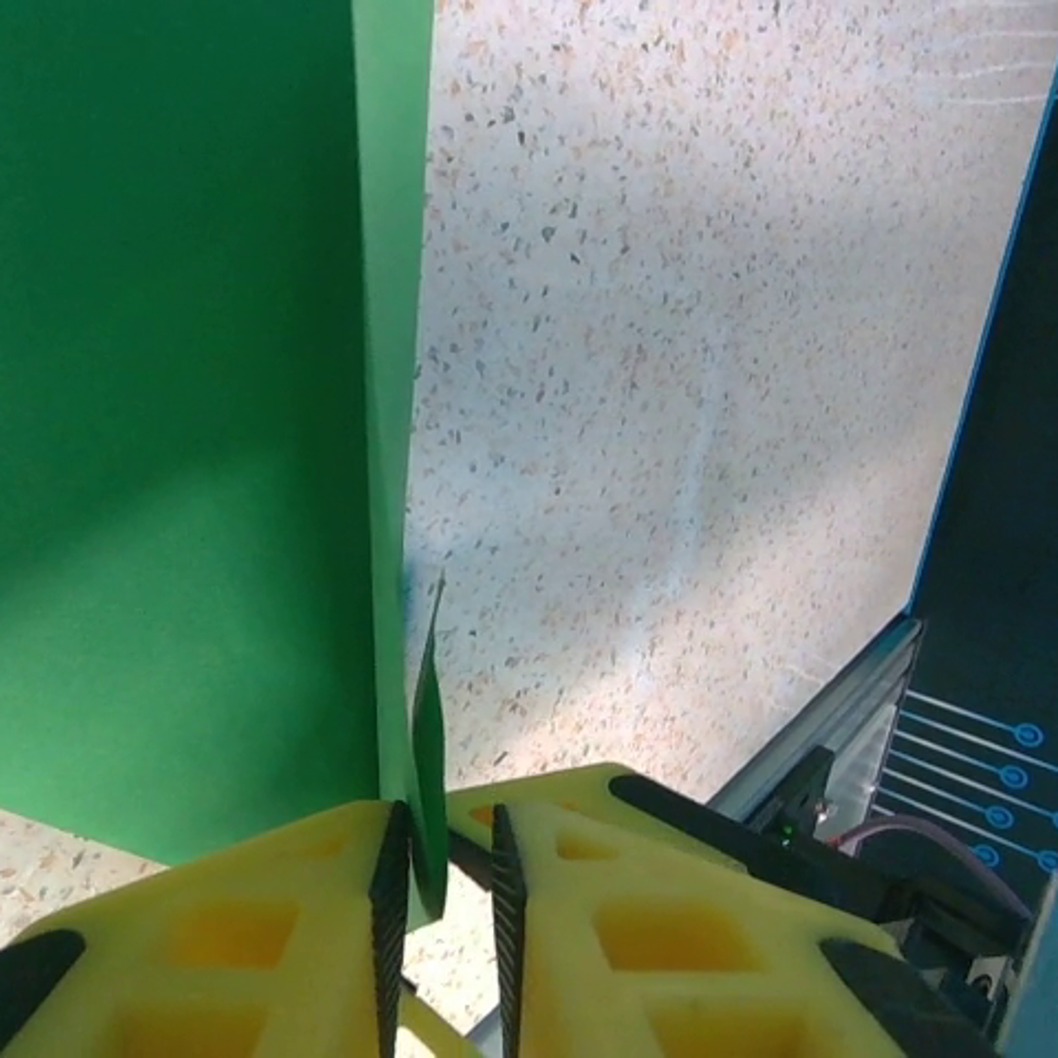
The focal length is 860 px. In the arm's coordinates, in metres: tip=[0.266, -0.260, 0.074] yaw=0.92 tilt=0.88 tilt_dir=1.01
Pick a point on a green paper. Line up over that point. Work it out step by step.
Green paper: pixel (73, 303)
Going straight down, the gripper lands at: (149, 657)
Error right in the picture ≈ -0.004 m
Error up in the picture ≈ 0.053 m
Picture right, in the arm's axes = (cos(yaw), sin(yaw)) = (cos(0.92), sin(0.92)) = (0.606, 0.796)
Picture up, in the arm's axes = (-sin(yaw), cos(yaw)) = (-0.796, 0.606)
Move = error right × picture right + error up × picture up = -0.004 × (0.606, 0.796) + 0.053 × (-0.796, 0.606) = (-0.045, 0.029) m
Target = tip + move = (0.266, -0.260) + (-0.045, 0.029) = (0.221, -0.231) m
Length of the move = √((-0.045)² + 0.029²) = 0.054 m
Lined up to begin with (within 0.02 m)? 0.054 ≥ 0.02, so no
